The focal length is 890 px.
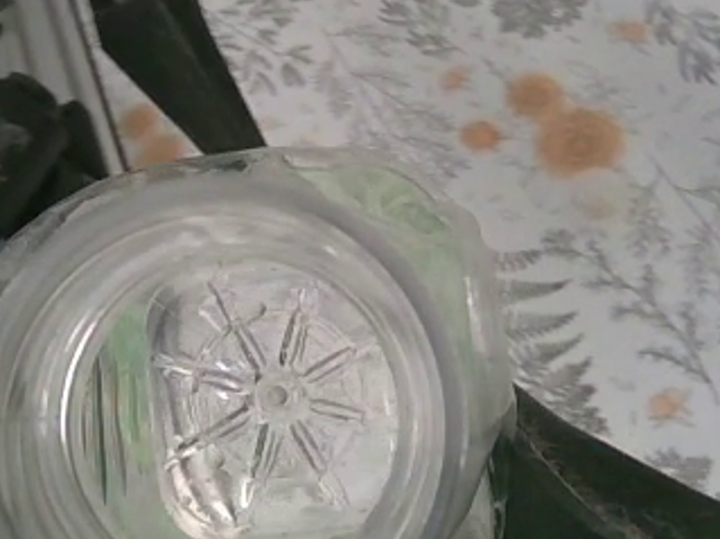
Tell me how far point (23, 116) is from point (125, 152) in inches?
5.36

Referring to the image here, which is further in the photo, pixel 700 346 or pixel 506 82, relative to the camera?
pixel 506 82

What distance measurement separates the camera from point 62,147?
0.493 metres

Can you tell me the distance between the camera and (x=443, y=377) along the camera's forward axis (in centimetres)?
10.1

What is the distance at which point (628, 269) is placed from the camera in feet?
1.549

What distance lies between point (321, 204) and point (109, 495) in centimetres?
4.0

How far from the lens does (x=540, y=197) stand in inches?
19.72

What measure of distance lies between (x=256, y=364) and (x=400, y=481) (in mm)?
21

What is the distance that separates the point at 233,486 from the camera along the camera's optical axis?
0.327ft

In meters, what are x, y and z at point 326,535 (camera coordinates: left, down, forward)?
(0.004, 0.029, 0.099)

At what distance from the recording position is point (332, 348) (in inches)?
4.04

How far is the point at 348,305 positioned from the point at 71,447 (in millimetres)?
35

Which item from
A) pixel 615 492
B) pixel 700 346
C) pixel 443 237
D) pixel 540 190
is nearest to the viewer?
pixel 615 492

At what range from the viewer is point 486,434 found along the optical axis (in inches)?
4.27

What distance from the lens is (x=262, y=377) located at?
0.102 m

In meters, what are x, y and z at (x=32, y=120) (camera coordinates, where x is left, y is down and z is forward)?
(0.178, -0.081, 0.467)

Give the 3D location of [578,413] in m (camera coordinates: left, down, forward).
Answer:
(-0.107, 0.071, 0.450)

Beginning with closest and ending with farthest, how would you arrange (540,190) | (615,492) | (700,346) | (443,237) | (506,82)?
1. (615,492)
2. (443,237)
3. (700,346)
4. (540,190)
5. (506,82)

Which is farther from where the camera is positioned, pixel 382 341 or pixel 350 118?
pixel 350 118

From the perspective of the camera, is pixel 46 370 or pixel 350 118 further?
pixel 350 118

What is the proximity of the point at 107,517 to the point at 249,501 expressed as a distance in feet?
0.051

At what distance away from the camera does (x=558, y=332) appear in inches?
18.47
